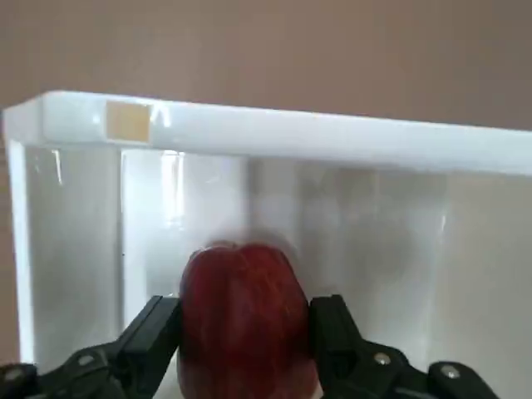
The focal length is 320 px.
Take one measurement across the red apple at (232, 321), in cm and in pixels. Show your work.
True size ≈ 4.9 cm
Opposite edges: (183, 321), (307, 321)
Size in the image = 307 - 183 = 124 px
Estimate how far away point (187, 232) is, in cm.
19.0
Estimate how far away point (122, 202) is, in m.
0.183
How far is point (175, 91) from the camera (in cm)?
17.7
